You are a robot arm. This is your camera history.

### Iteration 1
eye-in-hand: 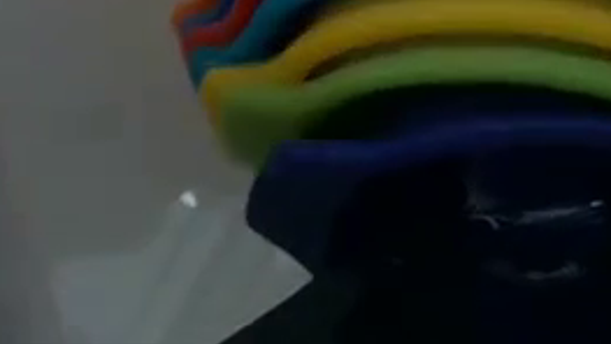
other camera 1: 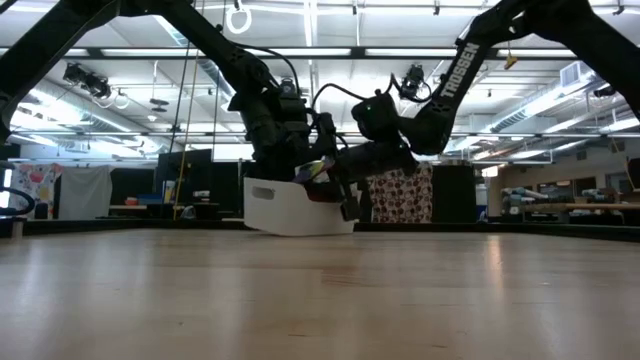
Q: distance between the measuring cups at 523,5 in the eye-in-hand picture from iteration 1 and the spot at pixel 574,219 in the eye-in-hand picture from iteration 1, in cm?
Roughly 3.2 centimetres.

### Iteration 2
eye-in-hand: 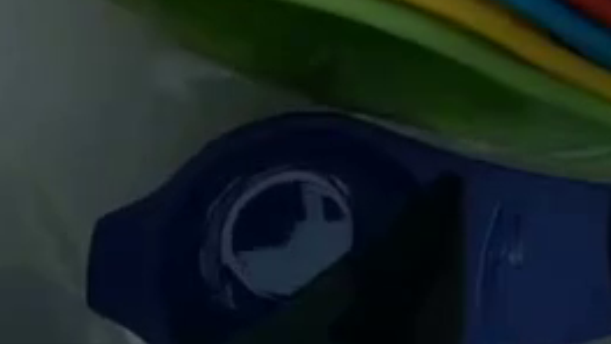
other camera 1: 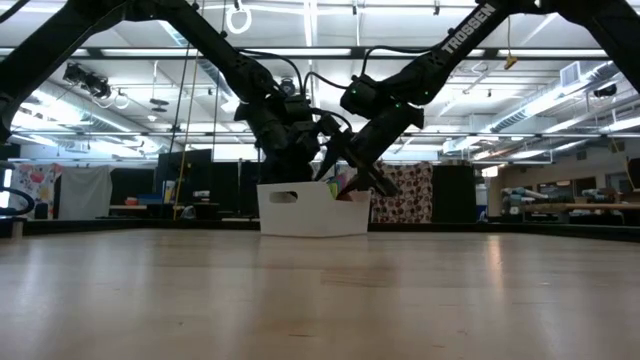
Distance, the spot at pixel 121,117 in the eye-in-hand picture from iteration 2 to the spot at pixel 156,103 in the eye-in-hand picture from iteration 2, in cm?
Roughly 0.6 centimetres.
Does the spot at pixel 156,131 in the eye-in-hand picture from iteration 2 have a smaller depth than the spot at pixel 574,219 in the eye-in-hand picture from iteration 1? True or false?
False.
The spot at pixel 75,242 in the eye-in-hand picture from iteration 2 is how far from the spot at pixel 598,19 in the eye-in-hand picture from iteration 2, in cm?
Roughly 10.0 centimetres.
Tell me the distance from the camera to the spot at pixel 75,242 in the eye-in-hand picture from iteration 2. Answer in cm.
Roughly 14.2 centimetres.
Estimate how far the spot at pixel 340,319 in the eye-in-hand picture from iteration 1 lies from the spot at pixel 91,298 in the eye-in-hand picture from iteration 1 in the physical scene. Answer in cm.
Roughly 9.7 centimetres.
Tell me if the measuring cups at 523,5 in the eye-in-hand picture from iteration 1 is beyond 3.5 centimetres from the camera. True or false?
True.
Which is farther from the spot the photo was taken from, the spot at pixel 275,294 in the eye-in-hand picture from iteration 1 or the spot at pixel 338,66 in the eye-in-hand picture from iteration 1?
The spot at pixel 275,294 in the eye-in-hand picture from iteration 1.
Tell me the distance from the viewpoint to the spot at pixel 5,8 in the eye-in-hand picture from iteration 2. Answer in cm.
Roughly 13.2 centimetres.
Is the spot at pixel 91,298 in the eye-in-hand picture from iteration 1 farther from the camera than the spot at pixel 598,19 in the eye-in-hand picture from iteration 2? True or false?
True.
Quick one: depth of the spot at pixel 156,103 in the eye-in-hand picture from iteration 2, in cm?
Roughly 13.7 centimetres.
